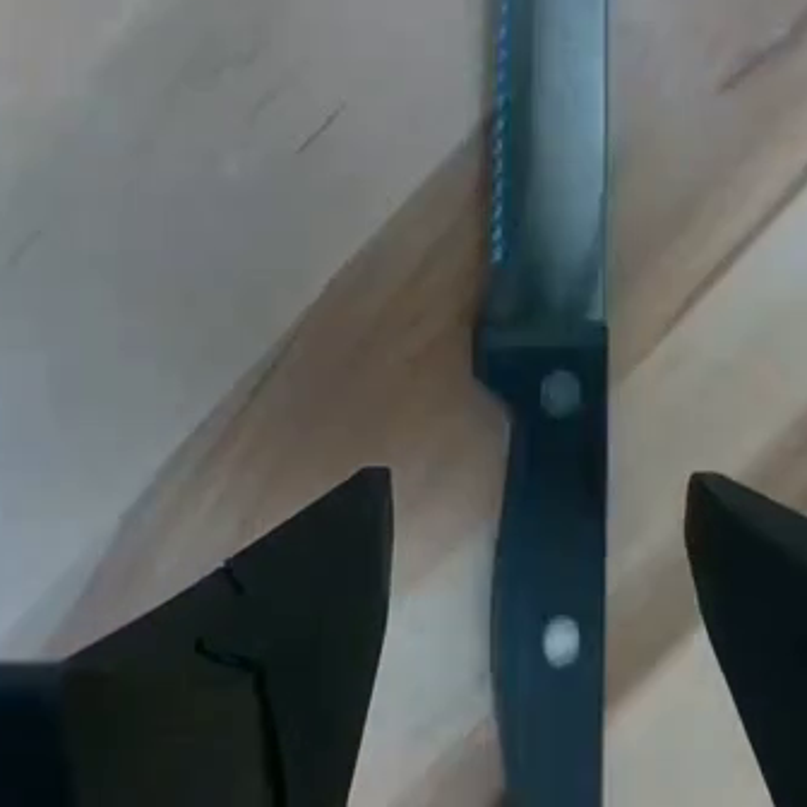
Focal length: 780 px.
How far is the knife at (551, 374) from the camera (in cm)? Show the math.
Actual span ≈ 2.0 cm
Opposite edges: (479, 374), (606, 374)
Span in pixels = 606 - 479 = 127 px
Distance = focal length * actual span / span in pixels = 780 * 2.0 / 127 = 12.3 cm
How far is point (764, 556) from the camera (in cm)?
7.9
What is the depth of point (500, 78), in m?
0.116
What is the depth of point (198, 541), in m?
0.127
